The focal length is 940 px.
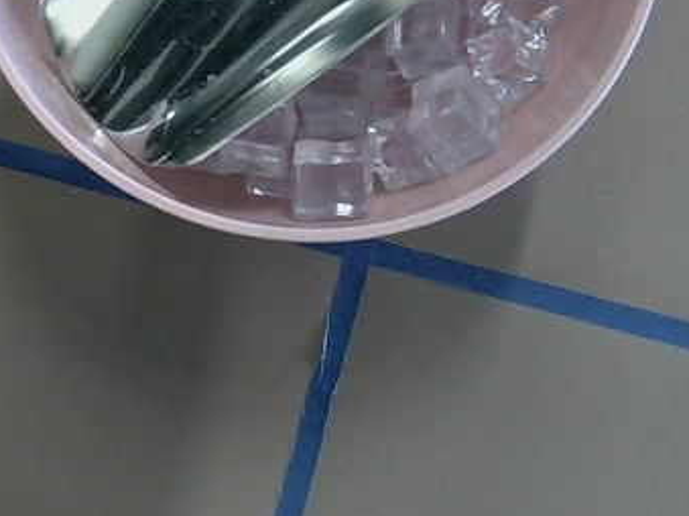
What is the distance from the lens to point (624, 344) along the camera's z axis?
0.360 meters

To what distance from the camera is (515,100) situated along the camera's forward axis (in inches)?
12.22

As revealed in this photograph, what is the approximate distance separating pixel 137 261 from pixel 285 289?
56 millimetres

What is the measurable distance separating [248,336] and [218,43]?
111 mm

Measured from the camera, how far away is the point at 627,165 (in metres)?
0.367

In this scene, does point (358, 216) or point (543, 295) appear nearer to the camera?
point (358, 216)

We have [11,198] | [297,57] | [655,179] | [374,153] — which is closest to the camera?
[297,57]

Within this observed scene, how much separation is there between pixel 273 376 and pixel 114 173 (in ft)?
0.409

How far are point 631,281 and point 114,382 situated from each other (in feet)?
0.640

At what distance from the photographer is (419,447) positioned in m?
0.348

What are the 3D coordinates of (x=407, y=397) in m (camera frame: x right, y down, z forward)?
(0.023, 0.051, 0.350)

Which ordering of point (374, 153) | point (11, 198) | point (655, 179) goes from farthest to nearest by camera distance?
point (655, 179) → point (11, 198) → point (374, 153)

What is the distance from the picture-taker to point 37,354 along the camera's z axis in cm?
33.8

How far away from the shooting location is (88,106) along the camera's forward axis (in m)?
0.287

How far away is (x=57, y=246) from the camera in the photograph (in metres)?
0.343

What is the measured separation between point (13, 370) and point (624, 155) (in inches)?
9.54

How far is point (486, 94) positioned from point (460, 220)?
6.2 centimetres

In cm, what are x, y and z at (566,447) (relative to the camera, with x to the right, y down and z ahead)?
(8.1, 7.0, 35.3)

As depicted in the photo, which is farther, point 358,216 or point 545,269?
point 545,269

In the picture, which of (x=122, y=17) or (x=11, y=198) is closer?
(x=122, y=17)

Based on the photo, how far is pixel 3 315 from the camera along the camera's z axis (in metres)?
0.338

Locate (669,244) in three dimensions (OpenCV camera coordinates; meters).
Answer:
(0.120, -0.005, 0.365)

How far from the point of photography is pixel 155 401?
1.117ft
